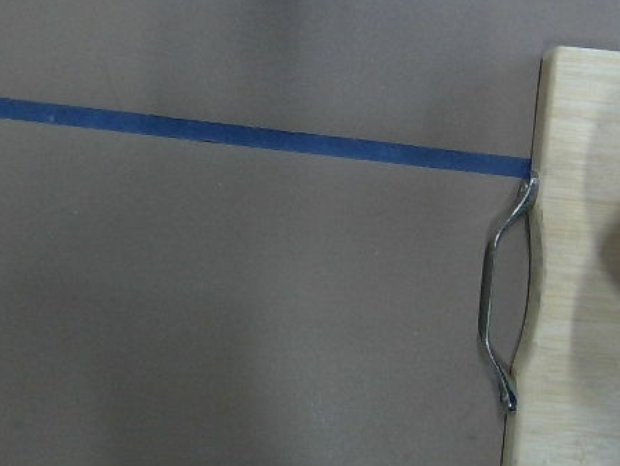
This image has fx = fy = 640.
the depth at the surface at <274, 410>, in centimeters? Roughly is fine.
About 32 cm.
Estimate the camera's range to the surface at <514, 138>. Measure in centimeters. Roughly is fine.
32 cm from the camera.
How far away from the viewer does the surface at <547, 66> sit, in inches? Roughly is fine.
12 in from the camera.
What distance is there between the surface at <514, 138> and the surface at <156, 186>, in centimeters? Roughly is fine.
Somewhere around 18 cm.
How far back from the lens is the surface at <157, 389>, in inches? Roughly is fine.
Approximately 13 in.
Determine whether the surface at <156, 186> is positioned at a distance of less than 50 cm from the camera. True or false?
true
